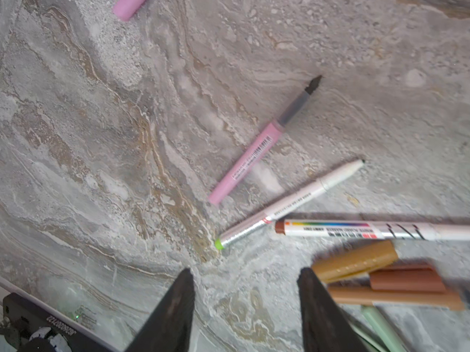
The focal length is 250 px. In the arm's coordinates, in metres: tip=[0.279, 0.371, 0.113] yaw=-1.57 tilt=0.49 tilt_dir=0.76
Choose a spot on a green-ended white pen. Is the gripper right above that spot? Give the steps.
Green-ended white pen: at (290, 202)
Spot straight below the gripper: (285, 202)
Offset right in the image ≈ 0.004 m
Offset up in the image ≈ 0.001 m
Image right, in the arm's axes = (cos(yaw), sin(yaw)) = (cos(-1.57), sin(-1.57)) = (0.001, -1.000)
Image up, in the arm's axes = (-sin(yaw), cos(yaw)) = (1.000, 0.001)
Move = offset right · image right + offset up · image up = 0.004 · (0.001, -1.000) + 0.001 · (1.000, 0.001) = (0.001, -0.004) m
Target = tip + move = (0.279, 0.371) + (0.001, -0.004) = (0.280, 0.367) m
Length of the move = √(0.001² + (-0.004)²) = 0.004 m
Lined up (within 0.02 m)? 0.004 < 0.02, so yes
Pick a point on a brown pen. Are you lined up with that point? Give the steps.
Brown pen: at (423, 298)
Spot straight below the gripper: (285, 202)
Offset right in the image ≈ 0.088 m
Offset up in the image ≈ -0.049 m
Image right, in the arm's axes = (cos(yaw), sin(yaw)) = (cos(-1.57), sin(-1.57)) = (0.001, -1.000)
Image up, in the arm's axes = (-sin(yaw), cos(yaw)) = (1.000, 0.001)
Move = offset right · image right + offset up · image up = 0.088 · (0.001, -1.000) + (-0.049) · (1.000, 0.001) = (-0.049, -0.088) m
Target = tip + move = (0.279, 0.371) + (-0.049, -0.088) = (0.230, 0.283) m
Length of the move = √((-0.049)² + (-0.088)²) = 0.101 m
Lined up (within 0.02 m)? 0.101 ≥ 0.02, so no
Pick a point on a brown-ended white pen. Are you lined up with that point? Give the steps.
Brown-ended white pen: at (385, 230)
Spot straight below the gripper: (285, 202)
Offset right in the image ≈ 0.064 m
Offset up in the image ≈ -0.010 m
Image right, in the arm's axes = (cos(yaw), sin(yaw)) = (cos(-1.57), sin(-1.57)) = (0.001, -1.000)
Image up, in the arm's axes = (-sin(yaw), cos(yaw)) = (1.000, 0.001)
Move = offset right · image right + offset up · image up = 0.064 · (0.001, -1.000) + (-0.010) · (1.000, 0.001) = (-0.010, -0.064) m
Target = tip + move = (0.279, 0.371) + (-0.010, -0.064) = (0.269, 0.307) m
Length of the move = √((-0.010)² + (-0.064)²) = 0.065 m
Lined up (within 0.02 m)? 0.065 ≥ 0.02, so no
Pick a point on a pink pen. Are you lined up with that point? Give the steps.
Pink pen: at (248, 160)
Spot straight below the gripper: (285, 202)
Offset right in the image ≈ -0.027 m
Offset up in the image ≈ 0.028 m
Image right, in the arm's axes = (cos(yaw), sin(yaw)) = (cos(-1.57), sin(-1.57)) = (0.001, -1.000)
Image up, in the arm's axes = (-sin(yaw), cos(yaw)) = (1.000, 0.001)
Move = offset right · image right + offset up · image up = -0.027 · (0.001, -1.000) + 0.028 · (1.000, 0.001) = (0.028, 0.027) m
Target = tip + move = (0.279, 0.371) + (0.028, 0.027) = (0.307, 0.398) m
Length of the move = √(0.028² + 0.027²) = 0.039 m
Lined up (within 0.02 m)? 0.039 ≥ 0.02, so no
